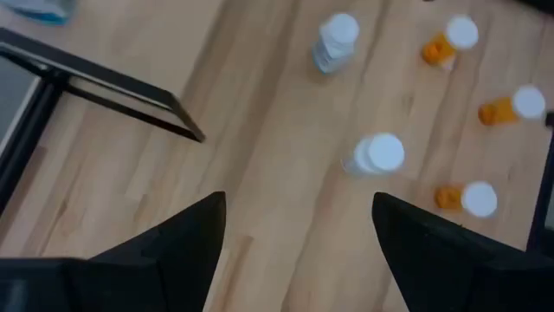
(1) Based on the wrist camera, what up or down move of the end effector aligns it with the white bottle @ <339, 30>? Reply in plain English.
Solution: Moving 86 mm up aligns it.
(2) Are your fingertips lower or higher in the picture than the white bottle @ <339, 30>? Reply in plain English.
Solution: In the picture, the fingertips appear lower than the white bottle @ <339, 30>.
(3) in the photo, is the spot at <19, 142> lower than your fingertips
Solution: No.
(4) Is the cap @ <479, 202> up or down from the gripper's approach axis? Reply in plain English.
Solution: Go down.
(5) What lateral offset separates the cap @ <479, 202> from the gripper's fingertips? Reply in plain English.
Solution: Something like 251 mm right.
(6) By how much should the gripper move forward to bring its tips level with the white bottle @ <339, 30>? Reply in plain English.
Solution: I'd say 284 mm.
